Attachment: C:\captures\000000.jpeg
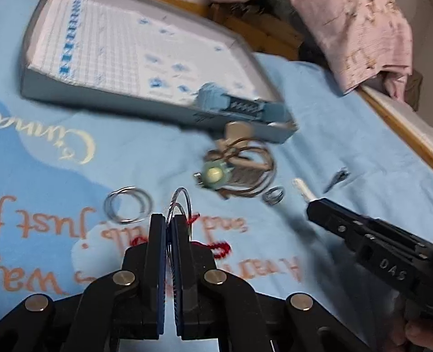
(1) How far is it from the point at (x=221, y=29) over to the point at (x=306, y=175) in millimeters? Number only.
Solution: 321
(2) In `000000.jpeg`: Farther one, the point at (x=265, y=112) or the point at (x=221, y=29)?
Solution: point at (x=221, y=29)
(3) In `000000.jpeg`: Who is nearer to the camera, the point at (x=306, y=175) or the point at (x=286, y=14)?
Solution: point at (x=306, y=175)
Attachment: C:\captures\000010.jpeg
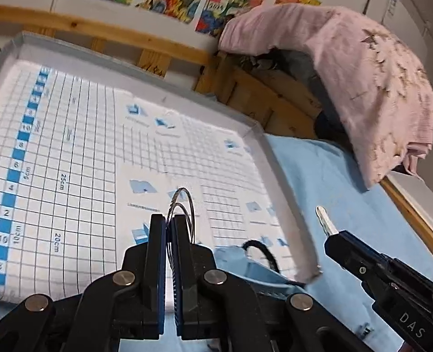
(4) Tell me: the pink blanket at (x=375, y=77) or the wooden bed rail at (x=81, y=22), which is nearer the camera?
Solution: pink blanket
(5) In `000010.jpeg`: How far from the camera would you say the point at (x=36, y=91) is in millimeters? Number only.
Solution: 218
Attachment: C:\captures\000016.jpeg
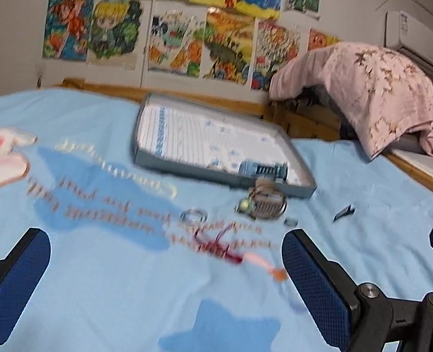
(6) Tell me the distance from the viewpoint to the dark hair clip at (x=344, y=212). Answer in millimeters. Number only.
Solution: 446
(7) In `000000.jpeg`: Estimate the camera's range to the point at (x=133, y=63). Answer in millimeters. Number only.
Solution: 305
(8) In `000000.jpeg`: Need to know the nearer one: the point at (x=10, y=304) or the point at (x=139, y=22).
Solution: point at (x=10, y=304)
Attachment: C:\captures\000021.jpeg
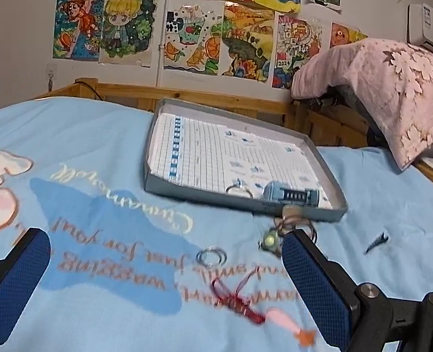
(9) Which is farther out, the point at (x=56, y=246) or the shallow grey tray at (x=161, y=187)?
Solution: shallow grey tray at (x=161, y=187)
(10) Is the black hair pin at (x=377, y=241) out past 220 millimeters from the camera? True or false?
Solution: True
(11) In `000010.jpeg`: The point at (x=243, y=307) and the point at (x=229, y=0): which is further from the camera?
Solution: point at (x=229, y=0)
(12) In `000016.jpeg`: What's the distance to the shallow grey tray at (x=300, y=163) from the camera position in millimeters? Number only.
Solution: 608
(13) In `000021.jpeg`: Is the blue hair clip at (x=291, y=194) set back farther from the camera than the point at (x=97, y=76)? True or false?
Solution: False
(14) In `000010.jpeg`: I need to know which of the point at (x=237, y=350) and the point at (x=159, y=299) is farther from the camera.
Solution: point at (x=159, y=299)
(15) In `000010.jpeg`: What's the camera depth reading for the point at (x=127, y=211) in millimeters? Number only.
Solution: 219
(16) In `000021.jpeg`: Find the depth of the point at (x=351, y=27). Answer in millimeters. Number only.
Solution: 1269
